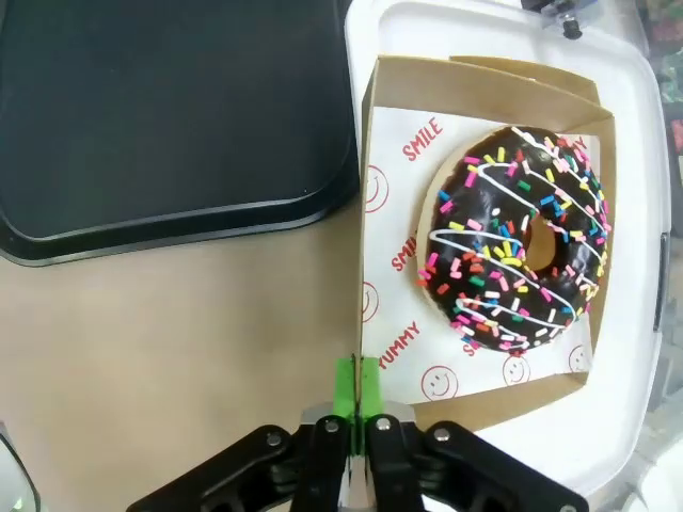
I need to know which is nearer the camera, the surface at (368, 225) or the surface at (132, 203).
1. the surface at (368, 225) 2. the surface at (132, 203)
1
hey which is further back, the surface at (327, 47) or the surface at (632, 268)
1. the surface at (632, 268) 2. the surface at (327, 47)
1
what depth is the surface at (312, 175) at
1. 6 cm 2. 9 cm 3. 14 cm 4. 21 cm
4
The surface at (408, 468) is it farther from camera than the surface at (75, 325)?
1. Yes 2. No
2
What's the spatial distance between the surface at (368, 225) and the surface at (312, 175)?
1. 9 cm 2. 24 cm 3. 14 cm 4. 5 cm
1
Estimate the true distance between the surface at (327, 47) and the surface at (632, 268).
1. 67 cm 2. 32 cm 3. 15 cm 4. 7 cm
2
